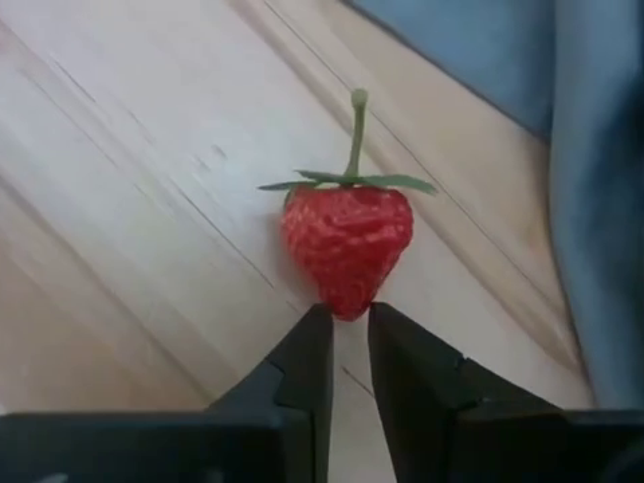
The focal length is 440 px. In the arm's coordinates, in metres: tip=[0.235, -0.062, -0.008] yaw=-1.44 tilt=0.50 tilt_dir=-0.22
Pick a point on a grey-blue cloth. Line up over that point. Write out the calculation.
Grey-blue cloth: pixel (643, 188)
Going straight down, the gripper lands at: (351, 319)
Gap right in the image ≈ 0.086 m
Gap up in the image ≈ 0.036 m
Image right, in the arm's axes = (cos(yaw), sin(yaw)) = (cos(-1.44), sin(-1.44)) = (0.130, -0.991)
Image up, in the arm's axes = (-sin(yaw), cos(yaw)) = (0.991, 0.130)
Move = gap right · image right + gap up · image up = 0.086 · (0.130, -0.991) + 0.036 · (0.991, 0.130) = (0.047, -0.081) m
Target = tip + move = (0.235, -0.062) + (0.047, -0.081) = (0.282, -0.143) m
Length of the move = √(0.047² + (-0.081)²) = 0.094 m
Lined up to begin with (within 0.02 m)? 0.094 ≥ 0.02, so no
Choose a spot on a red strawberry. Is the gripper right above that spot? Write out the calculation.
Red strawberry: pixel (346, 242)
Going straight down, the gripper lands at: (351, 319)
Gap right in the image ≈ -0.004 m
Gap up in the image ≈ 0.018 m
Image right, in the arm's axes = (cos(yaw), sin(yaw)) = (cos(-1.44), sin(-1.44)) = (0.130, -0.991)
Image up, in the arm's axes = (-sin(yaw), cos(yaw)) = (0.991, 0.130)
Move = gap right · image right + gap up · image up = -0.004 · (0.130, -0.991) + 0.018 · (0.991, 0.130) = (0.017, 0.006) m
Target = tip + move = (0.235, -0.062) + (0.017, 0.006) = (0.252, -0.056) m
Length of the move = √(0.017² + 0.006²) = 0.018 m
Lined up (within 0.02 m)? 0.018 < 0.02, so yes
